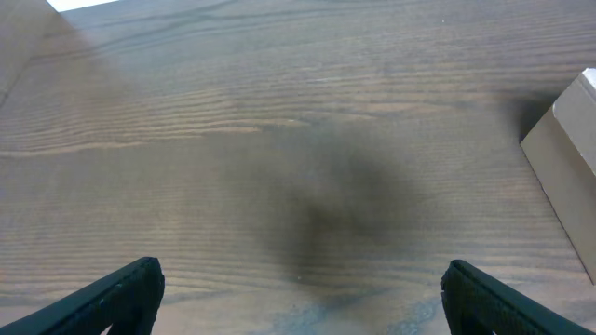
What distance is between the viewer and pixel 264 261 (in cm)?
29.3

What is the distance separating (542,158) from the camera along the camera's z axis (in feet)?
0.87

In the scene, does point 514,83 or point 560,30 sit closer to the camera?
point 514,83

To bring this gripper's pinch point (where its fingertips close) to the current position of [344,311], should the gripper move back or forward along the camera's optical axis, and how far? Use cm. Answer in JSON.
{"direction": "forward", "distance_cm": 16.4}

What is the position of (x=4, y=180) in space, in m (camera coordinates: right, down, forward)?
(-0.407, 0.018, 0.411)

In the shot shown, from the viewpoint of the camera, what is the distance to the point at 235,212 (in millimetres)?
323

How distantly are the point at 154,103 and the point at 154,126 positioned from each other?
41 millimetres

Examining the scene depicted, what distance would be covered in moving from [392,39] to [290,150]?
0.20 meters

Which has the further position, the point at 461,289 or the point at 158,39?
the point at 158,39

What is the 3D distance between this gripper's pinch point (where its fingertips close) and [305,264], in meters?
0.20

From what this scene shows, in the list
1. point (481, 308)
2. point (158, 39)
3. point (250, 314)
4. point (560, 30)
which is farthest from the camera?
point (158, 39)

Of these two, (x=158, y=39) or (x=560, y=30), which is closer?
(x=560, y=30)

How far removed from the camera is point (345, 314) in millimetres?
258

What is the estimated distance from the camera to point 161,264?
31.0cm

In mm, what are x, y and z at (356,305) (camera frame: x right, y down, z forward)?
(48, 119, 259)

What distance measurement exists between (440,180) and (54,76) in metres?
0.61

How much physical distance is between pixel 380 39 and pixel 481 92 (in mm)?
145

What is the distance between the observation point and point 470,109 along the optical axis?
0.33 metres

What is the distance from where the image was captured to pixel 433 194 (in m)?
0.29

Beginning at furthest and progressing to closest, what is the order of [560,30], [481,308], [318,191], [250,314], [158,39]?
[158,39], [560,30], [318,191], [250,314], [481,308]

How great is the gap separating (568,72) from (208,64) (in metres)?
0.45

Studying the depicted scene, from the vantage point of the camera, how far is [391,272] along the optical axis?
0.27 m

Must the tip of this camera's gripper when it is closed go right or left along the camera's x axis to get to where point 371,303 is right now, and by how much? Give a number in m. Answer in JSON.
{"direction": "right", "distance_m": 0.061}

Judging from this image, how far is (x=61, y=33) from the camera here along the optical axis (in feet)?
1.85

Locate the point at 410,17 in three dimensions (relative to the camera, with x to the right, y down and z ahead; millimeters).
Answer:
(149, -205, 408)

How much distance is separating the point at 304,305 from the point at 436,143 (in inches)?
8.18

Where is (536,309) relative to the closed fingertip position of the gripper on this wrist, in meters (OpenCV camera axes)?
(0.052, -0.003, -0.030)
